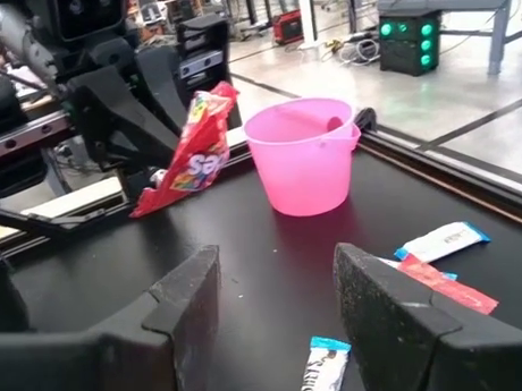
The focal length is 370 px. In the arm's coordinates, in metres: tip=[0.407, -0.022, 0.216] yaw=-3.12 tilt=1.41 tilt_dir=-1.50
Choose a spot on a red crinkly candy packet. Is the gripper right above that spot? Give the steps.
Red crinkly candy packet: at (201, 156)
Spot straight below the gripper: below the picture
Error right in the picture ≈ -0.031 m
Error up in the picture ≈ 0.088 m
Picture right, in the arm's axes = (cos(yaw), sin(yaw)) = (cos(-3.12), sin(-3.12)) = (-1.000, -0.022)
Picture up, in the arm's axes = (-sin(yaw), cos(yaw)) = (0.022, -1.000)
Move = error right × picture right + error up × picture up = -0.031 × (-1.000, -0.022) + 0.088 × (0.022, -1.000) = (0.033, -0.087) m
New position = tip + move = (0.407, -0.022) + (0.033, -0.087) = (0.440, -0.109) m
Distance to move = √(0.033² + (-0.087)²) = 0.093 m
Lined up (within 0.02 m)? 0.093 ≥ 0.02, so no
